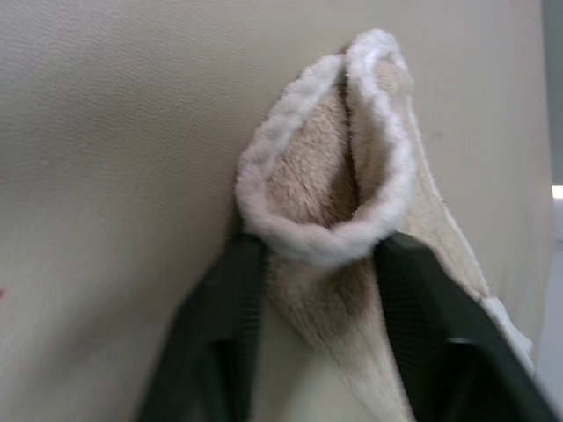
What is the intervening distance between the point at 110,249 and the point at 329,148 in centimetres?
6.4

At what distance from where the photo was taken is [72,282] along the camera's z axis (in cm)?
7.1

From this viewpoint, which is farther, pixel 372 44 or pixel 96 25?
pixel 372 44

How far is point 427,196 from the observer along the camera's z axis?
0.461ft

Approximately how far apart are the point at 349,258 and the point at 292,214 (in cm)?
2.0

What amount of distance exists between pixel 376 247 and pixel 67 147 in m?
0.071

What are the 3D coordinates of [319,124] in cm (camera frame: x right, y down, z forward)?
(1.1, -2.6, 10.3)

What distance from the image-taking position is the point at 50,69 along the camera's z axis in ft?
0.214

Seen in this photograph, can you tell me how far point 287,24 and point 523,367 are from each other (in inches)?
4.12

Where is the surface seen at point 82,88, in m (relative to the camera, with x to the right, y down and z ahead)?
(-0.040, -0.025, 0.069)

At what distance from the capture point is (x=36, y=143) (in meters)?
0.065

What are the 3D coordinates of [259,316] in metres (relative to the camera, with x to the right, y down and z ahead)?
(-0.005, 0.022, 0.075)

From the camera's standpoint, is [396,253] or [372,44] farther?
[372,44]

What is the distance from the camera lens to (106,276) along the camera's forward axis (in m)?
0.075

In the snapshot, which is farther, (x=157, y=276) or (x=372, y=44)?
(x=372, y=44)

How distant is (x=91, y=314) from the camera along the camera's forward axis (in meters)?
0.074

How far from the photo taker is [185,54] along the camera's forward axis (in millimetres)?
85

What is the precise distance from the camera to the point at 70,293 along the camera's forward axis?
7.1cm

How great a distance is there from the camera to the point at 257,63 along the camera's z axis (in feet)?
0.319

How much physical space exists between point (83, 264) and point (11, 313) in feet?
0.048

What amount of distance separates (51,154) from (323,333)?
0.082 m
